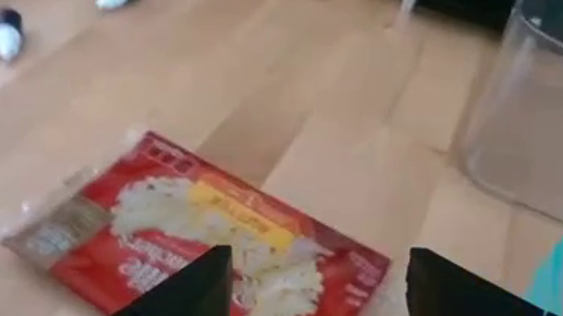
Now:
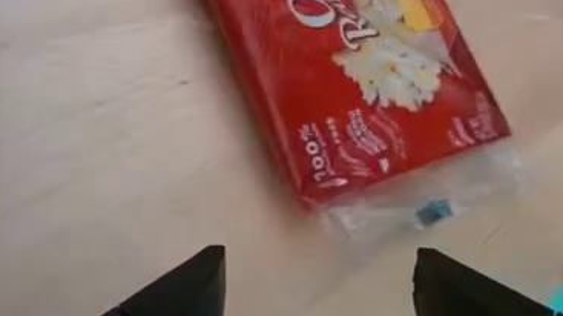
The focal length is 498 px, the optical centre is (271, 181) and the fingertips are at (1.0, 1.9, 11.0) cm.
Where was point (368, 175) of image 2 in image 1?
out of view
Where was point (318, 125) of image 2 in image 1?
out of view
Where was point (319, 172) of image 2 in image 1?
out of view
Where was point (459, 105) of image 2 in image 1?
[343, 274]
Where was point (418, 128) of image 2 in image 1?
out of view
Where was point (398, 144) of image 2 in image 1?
out of view
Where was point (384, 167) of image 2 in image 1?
out of view
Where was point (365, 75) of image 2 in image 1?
[270, 314]
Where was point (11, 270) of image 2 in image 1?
out of view
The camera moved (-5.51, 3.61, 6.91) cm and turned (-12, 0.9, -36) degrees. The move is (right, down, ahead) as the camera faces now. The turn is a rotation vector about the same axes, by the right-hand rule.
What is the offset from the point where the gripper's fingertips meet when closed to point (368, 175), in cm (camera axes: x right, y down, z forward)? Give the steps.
In image 1: out of view, so can't triangulate
Depth ≈ 14.6 cm
Right of the camera = (x - centre x) × depth / focal length = (368 - 271) × 14.6 / 498 = 2.8 cm
Down from the camera = (y - centre y) × depth / focal length = (175 - 181) × 14.6 / 498 = -0.2 cm
From the fingertips = (right, down, depth) - fingertips = (2.8, -0.2, 14.6) - (1.0, 1.9, 11.0) = (1.8, -2.1, 3.6) cm
If I closed now, would that point be between the fingertips? no
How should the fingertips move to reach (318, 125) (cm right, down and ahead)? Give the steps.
In image 1: out of view, so can't triangulate
Depth ≈ 14.3 cm
Right of the camera = (x - centre x) × depth / focal length = (318 - 271) × 14.3 / 498 = 1.3 cm
Down from the camera = (y - centre y) × depth / focal length = (125 - 181) × 14.3 / 498 = -1.6 cm
From the fingertips = (right, down, depth) - fingertips = (1.3, -1.6, 14.3) - (1.0, 1.9, 11.0) = (0.3, -3.5, 3.3) cm
If I closed now, would that point be between the fingertips? no
